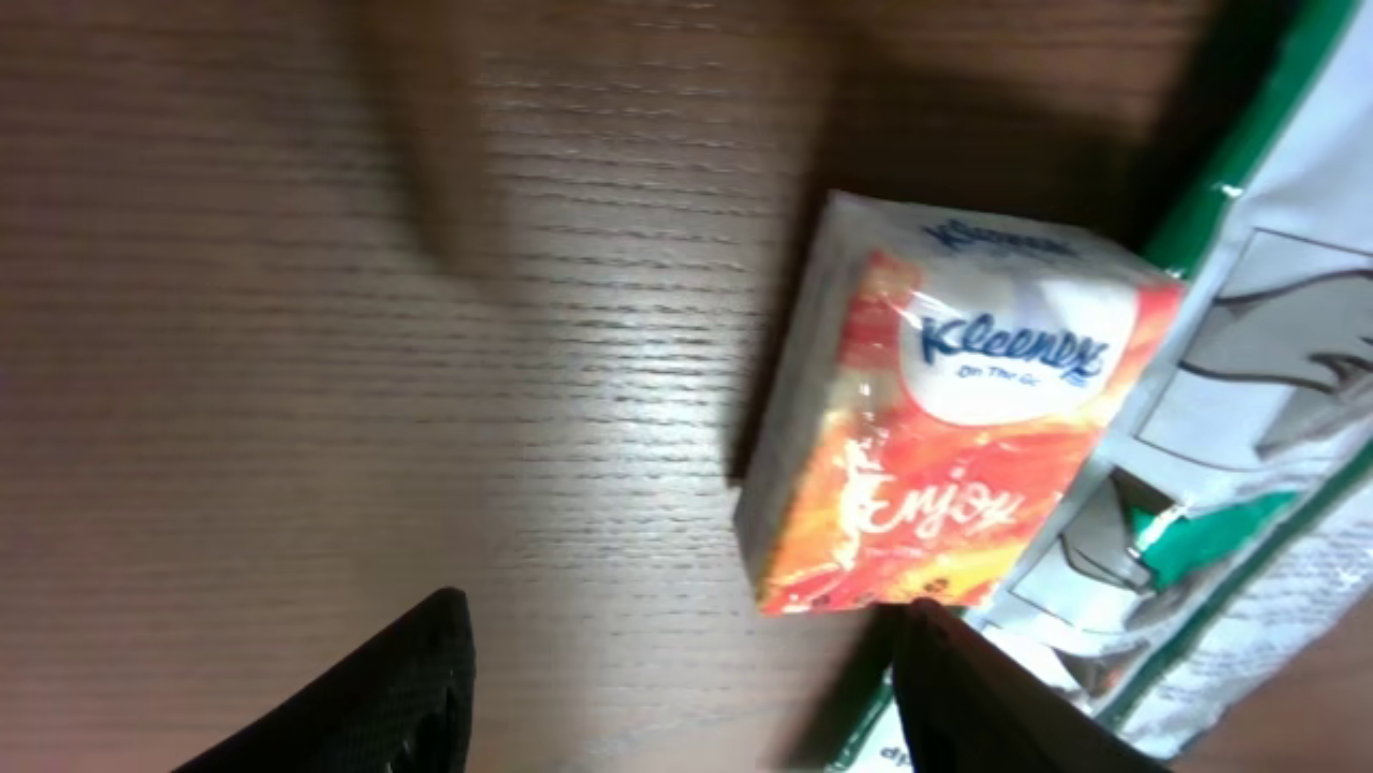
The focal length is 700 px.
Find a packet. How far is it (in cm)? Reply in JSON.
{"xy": [979, 329], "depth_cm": 9.2}
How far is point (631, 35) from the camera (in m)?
0.097
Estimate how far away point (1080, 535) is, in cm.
13.5
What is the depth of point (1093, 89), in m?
0.109
